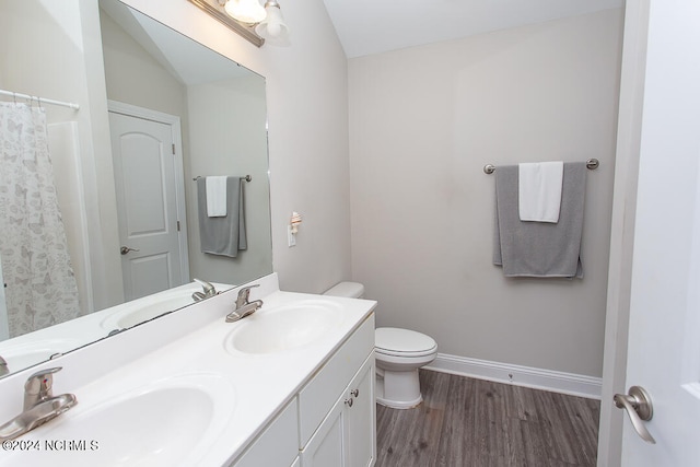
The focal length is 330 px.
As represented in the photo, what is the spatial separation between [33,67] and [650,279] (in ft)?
4.58

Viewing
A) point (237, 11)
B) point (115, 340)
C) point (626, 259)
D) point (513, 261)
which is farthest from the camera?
point (513, 261)

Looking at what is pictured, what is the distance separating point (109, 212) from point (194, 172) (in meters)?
0.37

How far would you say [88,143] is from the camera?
2.99 ft

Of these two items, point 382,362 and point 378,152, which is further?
point 378,152

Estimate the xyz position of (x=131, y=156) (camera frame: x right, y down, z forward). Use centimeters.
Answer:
(-69, -24, 104)

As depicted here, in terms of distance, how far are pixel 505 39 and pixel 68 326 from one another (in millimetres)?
2575

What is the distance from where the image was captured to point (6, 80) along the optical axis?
2.42 feet

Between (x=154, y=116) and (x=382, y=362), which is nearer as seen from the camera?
(x=154, y=116)

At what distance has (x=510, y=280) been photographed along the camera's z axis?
2.23 meters

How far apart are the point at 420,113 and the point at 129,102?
5.91ft

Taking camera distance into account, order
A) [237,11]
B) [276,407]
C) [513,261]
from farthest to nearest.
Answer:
[513,261]
[237,11]
[276,407]

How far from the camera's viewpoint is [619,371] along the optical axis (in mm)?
1167

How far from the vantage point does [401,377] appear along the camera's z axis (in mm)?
2062

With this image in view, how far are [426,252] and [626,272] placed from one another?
135 centimetres

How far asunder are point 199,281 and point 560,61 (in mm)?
2340

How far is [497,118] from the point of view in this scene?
214 centimetres

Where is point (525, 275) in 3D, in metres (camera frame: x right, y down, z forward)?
(1.15, 0.27, 2.15)

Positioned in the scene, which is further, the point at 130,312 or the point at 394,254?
the point at 394,254

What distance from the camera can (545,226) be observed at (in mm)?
2086

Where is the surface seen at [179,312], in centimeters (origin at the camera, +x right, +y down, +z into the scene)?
(-59, 27, 113)

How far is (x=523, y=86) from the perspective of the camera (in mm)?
2066

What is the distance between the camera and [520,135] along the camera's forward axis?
2.10 metres
